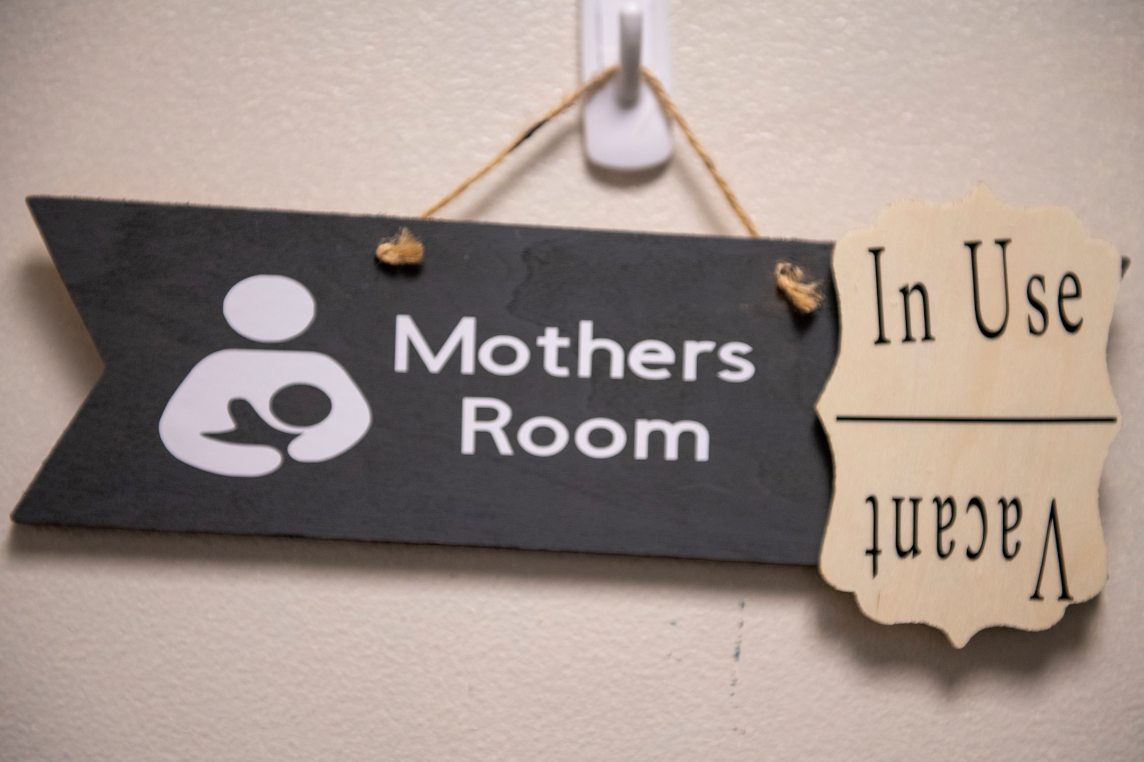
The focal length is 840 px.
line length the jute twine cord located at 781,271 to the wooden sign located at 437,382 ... 9.5 cm.
